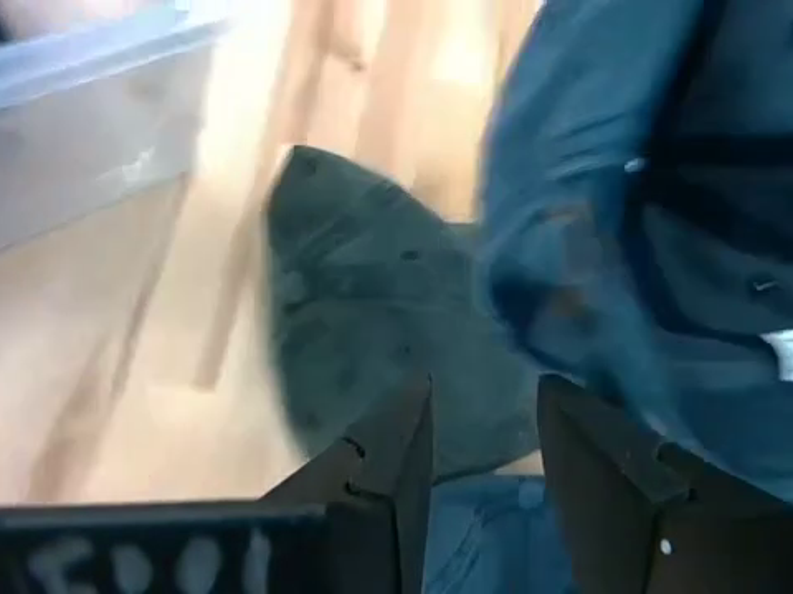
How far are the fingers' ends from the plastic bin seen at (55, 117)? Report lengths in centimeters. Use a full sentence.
Measured from the fingertips, the plastic bin is 29.8 centimeters away.
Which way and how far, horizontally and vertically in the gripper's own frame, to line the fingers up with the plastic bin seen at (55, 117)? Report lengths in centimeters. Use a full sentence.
The alignment correction needed for the plastic bin seen at (55, 117) in the gripper frame is 21.6 centimeters to the left and 5.2 centimeters up.
